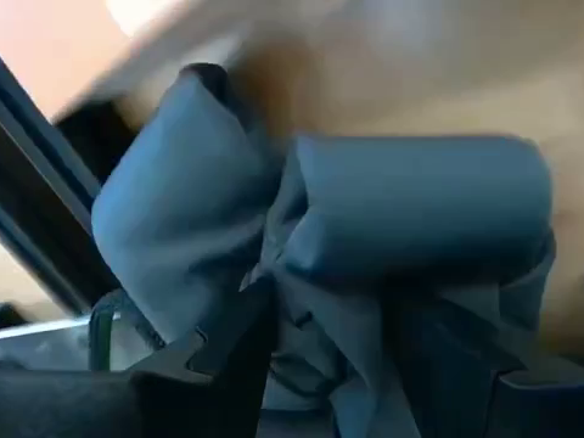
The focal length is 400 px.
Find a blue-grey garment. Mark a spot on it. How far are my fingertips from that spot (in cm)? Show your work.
Where the fingertips would meet: pixel (325, 291), depth: about 11.0 cm
Blue-grey garment: pixel (414, 213), depth: about 7.9 cm
Forward = object depth - fingertip depth = 7.9 - 11.0 = -3.1 cm
Right of the fingertips: about 1.5 cm
Down from the fingertips: about -2.1 cm
Total distance = sqrt(forward^2 + right^2 + down^2) = sqrt((-3.1)^2 + 1.5^2 + (-2.1)^2) = 4.0 cm
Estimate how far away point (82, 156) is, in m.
0.13
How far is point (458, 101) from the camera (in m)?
0.09
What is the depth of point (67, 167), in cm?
13.8
